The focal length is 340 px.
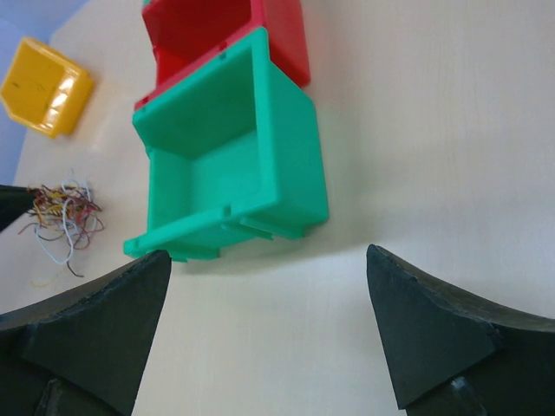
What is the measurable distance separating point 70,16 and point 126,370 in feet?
2.77

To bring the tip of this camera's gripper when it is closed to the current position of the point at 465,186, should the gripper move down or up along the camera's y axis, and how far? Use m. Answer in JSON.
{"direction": "up", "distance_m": 0.033}

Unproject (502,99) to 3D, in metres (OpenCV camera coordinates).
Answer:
(0.128, -0.064, 0.194)

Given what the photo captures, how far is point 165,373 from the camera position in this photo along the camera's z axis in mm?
306

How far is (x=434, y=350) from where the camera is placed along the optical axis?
3.29 inches

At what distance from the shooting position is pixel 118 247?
0.40 m

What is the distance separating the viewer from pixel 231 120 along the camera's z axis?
0.981 ft

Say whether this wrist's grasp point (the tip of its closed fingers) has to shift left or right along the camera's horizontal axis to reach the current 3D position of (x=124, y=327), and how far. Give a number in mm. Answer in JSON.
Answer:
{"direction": "left", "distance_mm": 42}

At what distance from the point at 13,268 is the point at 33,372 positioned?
666 mm

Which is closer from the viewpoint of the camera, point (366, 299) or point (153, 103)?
point (366, 299)

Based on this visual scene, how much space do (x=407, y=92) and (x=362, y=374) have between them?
0.18m

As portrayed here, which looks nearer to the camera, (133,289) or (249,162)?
(133,289)

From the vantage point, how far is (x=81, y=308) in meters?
0.08

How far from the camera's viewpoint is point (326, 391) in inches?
8.53

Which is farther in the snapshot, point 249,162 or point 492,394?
point 249,162

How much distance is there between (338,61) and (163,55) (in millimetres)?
199

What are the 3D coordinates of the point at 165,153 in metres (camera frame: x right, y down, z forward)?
(-0.108, -0.054, 0.325)

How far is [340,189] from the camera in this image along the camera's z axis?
0.800 ft

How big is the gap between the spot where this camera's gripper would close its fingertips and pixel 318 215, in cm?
8.9

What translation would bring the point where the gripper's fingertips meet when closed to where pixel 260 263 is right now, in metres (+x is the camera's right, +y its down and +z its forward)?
(-0.009, 0.022, 0.122)

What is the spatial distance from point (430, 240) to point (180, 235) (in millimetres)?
158

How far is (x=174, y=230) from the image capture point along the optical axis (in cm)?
23.0

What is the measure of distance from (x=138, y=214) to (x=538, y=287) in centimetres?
36.7

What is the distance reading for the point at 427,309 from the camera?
88mm

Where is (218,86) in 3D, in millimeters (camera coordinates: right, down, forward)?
(-46, -94, 258)

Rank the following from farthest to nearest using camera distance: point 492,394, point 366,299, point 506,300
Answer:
point 366,299 > point 506,300 > point 492,394

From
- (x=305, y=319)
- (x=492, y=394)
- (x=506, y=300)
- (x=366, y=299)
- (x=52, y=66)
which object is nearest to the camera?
(x=492, y=394)
